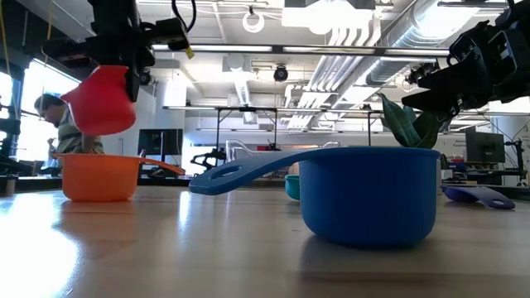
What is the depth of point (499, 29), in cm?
31.3
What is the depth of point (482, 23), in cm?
37.2
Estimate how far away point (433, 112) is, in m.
0.432
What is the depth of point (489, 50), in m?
0.376
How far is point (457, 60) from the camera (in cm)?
42.7
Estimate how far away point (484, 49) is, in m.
0.379
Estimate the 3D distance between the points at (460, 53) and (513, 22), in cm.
7.2
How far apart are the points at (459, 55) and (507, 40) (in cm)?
11.7
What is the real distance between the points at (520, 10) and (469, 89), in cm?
15.7
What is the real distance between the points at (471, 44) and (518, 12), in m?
0.075
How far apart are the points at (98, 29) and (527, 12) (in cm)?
58.6
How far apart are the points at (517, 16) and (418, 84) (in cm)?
17.9
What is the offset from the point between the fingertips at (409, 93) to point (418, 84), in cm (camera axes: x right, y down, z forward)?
-0.4, -0.6, -3.2
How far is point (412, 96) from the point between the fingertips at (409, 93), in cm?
3.4
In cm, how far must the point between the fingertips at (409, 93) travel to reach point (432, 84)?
4.0
